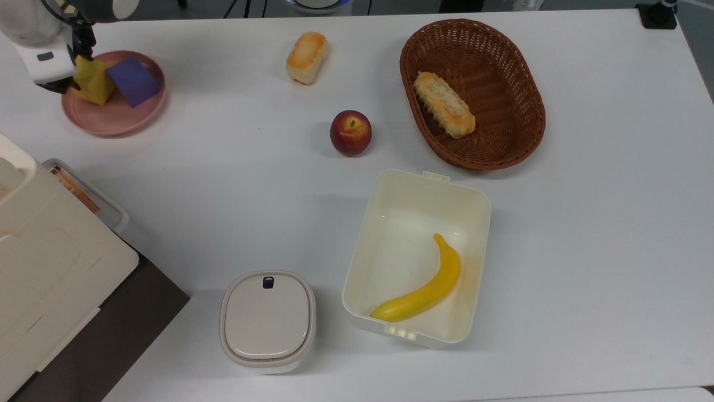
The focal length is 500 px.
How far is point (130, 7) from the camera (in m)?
0.72
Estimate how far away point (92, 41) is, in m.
0.91
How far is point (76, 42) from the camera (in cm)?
82.1
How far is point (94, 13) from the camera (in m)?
0.69
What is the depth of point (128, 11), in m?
0.71
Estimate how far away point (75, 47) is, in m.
0.82
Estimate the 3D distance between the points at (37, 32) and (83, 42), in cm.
20.9
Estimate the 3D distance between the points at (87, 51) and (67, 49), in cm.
17.0
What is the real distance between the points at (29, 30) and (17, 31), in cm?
1.7
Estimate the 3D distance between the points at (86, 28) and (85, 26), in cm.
0.3
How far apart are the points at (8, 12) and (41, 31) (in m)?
0.07
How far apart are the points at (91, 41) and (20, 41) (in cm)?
19.7
